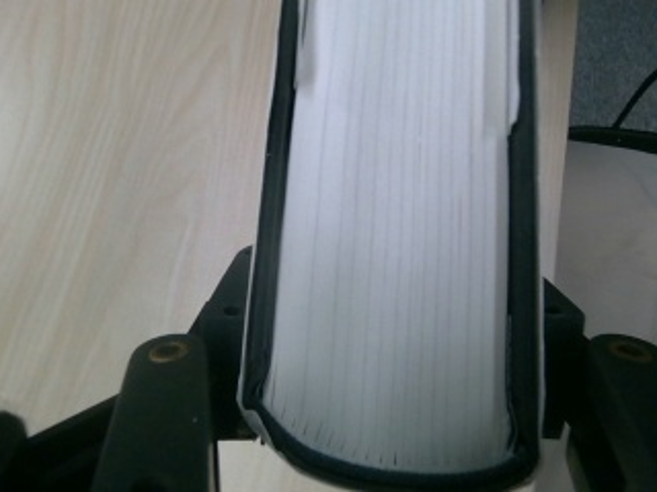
Distance from camera to the surface at [438, 433]: does it exceed 10 cm? -> no
quick q: the surface at [21, 361] farther from cam than the covers at [393, 255]? -> yes
Between the surface at [467, 425] and the surface at [249, 175], which is nearer the lens? -> the surface at [467, 425]
What's the straight distance from the surface at [247, 85] over to the covers at [393, 255]? -> approx. 26.2 cm
